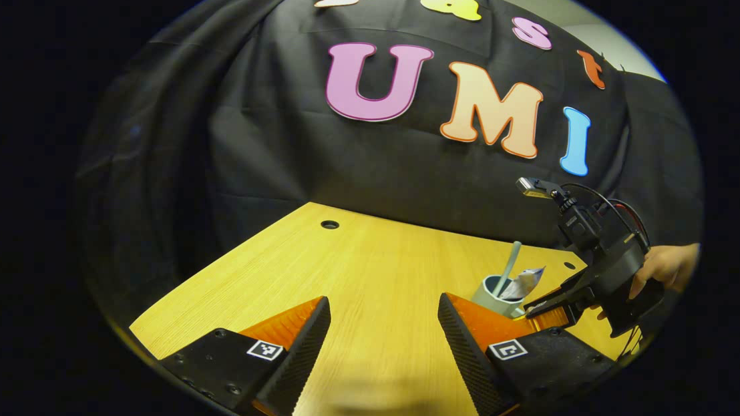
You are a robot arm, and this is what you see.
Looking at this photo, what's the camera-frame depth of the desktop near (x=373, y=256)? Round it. 49 centimeters
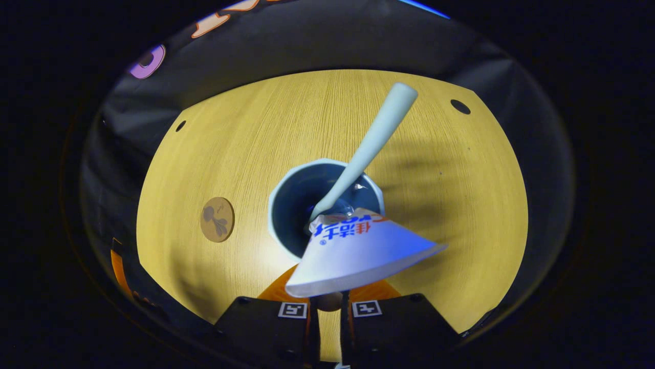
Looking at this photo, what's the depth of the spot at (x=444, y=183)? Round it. 20 centimeters
